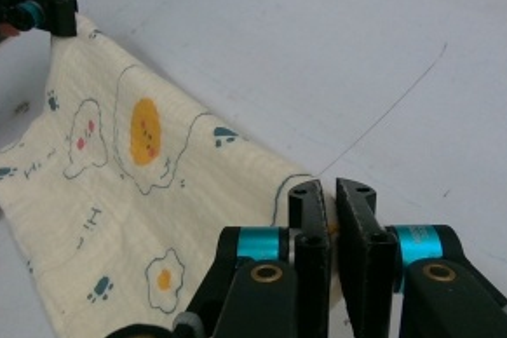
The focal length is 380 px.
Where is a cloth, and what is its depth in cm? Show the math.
Pixel: (129, 206)
Endpoints: (45, 308), (191, 99)
Size in pixels = √((191 − 45)² + (308 − 99)²) = 255 px
True size ≈ 14.0 cm
Distance from the camera = focal length × true size ÷ size in pixels = 380 × 14.0 ÷ 255 = 20.9 cm
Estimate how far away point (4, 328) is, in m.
0.212
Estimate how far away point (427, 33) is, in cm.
22.5
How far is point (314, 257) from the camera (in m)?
0.076
